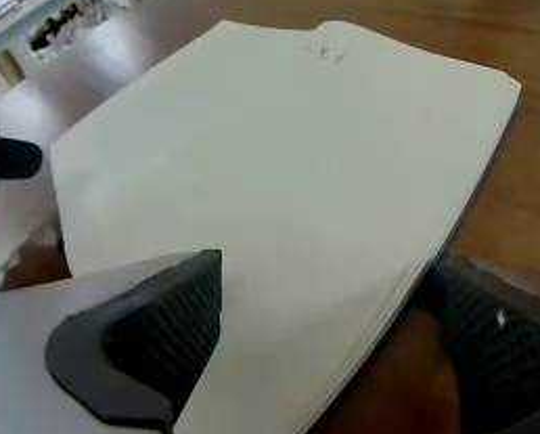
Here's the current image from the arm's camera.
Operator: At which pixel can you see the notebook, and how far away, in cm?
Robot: (291, 156), 14.7 cm
